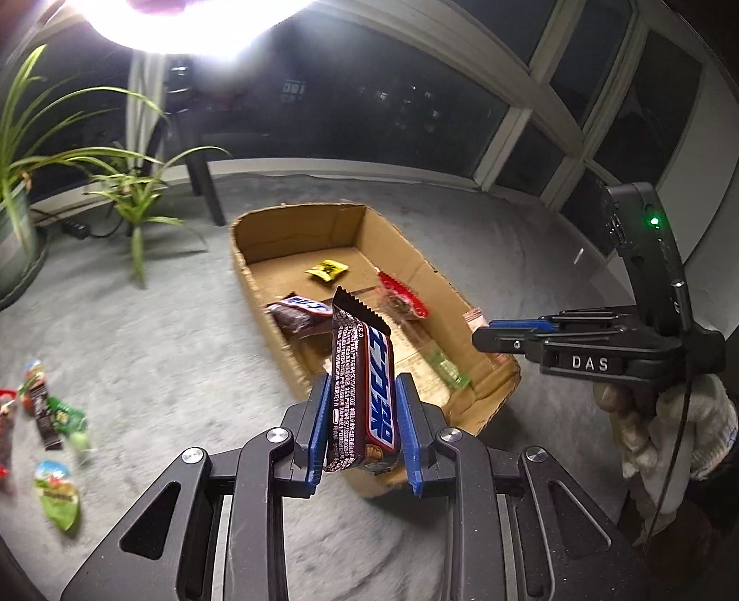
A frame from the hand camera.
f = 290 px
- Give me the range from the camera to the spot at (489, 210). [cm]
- around 71.4cm
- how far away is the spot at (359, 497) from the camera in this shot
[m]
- around 0.171m
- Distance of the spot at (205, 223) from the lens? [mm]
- around 313mm
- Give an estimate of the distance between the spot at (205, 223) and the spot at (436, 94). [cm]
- around 55.5cm
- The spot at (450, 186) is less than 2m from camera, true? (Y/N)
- Y
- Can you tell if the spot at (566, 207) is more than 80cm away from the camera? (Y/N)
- Y
